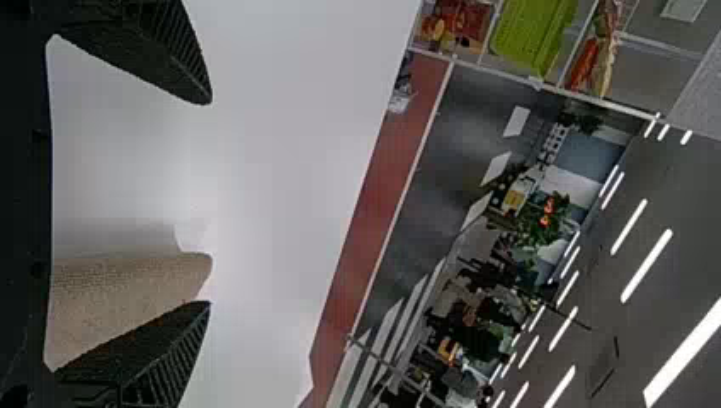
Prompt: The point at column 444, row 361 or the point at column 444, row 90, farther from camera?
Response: point at column 444, row 361

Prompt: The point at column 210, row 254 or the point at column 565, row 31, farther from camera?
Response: point at column 565, row 31

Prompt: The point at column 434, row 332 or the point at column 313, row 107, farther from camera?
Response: point at column 434, row 332

